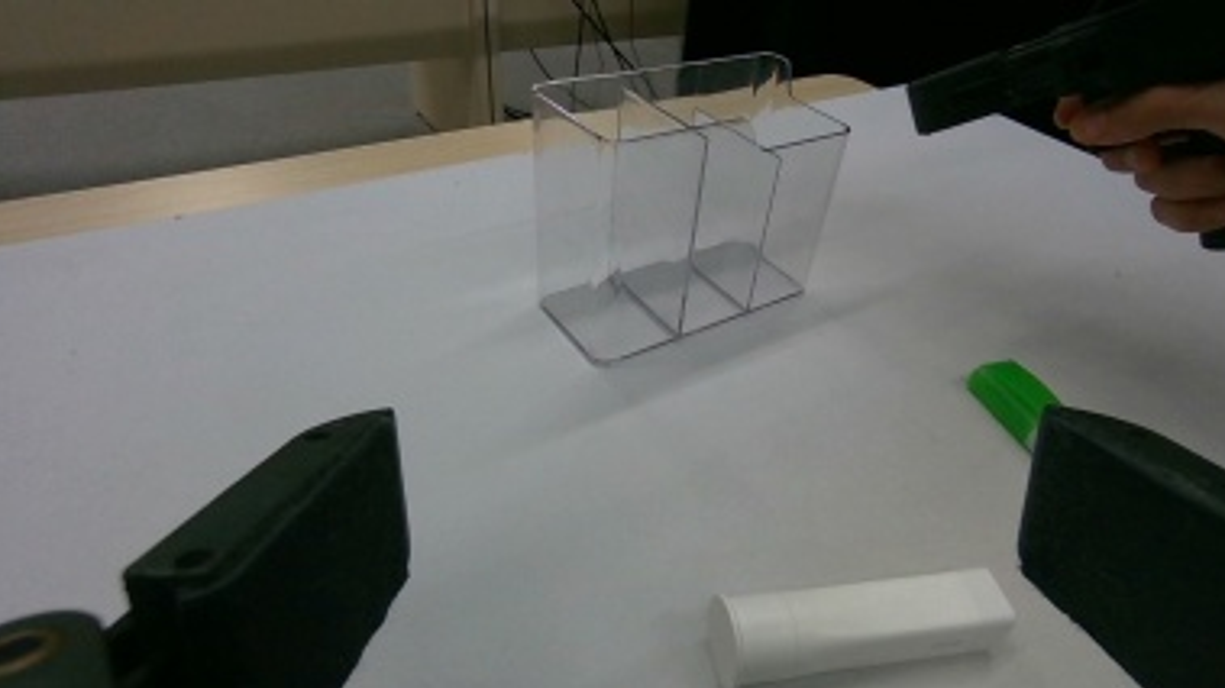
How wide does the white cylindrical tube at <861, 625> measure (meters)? Roughly 0.024 meters.
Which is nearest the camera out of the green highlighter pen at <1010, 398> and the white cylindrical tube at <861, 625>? The white cylindrical tube.
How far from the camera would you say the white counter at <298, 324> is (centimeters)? Roughly 31.1 centimeters.
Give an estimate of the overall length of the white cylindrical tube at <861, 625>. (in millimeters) Roughly 90 millimeters.
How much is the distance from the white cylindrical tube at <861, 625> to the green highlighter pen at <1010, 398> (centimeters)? Roughly 14.5 centimeters.
